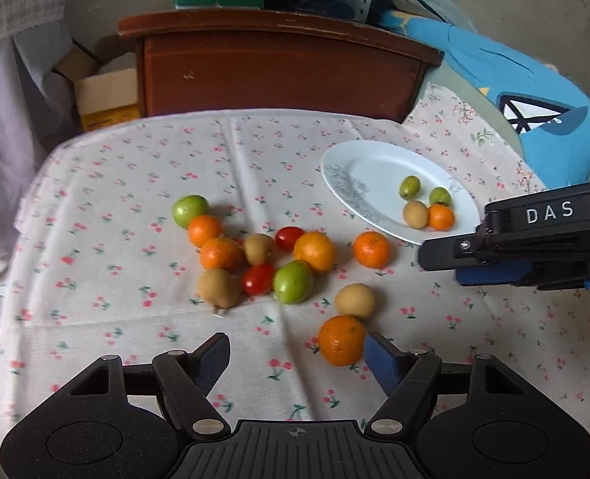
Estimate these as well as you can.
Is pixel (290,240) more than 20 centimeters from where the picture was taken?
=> yes
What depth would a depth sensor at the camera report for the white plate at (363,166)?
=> about 36.9 centimeters
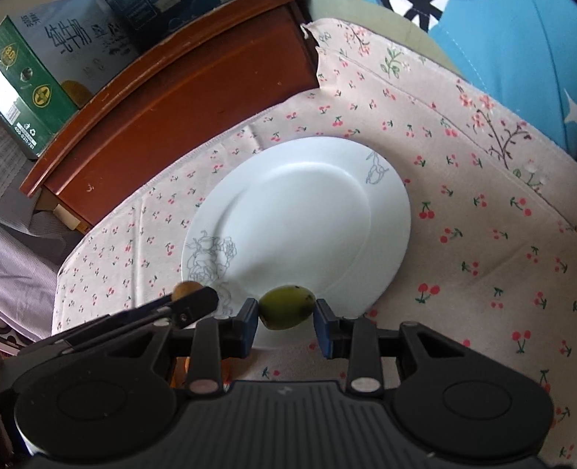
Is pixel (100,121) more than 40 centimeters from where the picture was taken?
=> no
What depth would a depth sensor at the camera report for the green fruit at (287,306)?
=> about 13.5 centimeters
